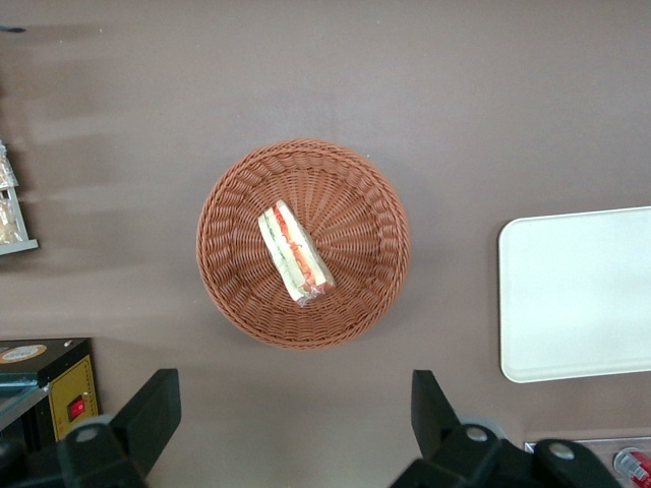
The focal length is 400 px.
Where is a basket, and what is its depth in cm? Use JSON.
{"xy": [229, 276], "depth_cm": 57.8}
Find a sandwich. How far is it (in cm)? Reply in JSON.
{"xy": [294, 254], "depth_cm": 50.2}
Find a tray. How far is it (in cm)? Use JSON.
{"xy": [580, 294], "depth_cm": 60.8}
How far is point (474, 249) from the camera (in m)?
0.597
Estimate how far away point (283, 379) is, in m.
0.630
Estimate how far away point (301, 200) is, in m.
0.572
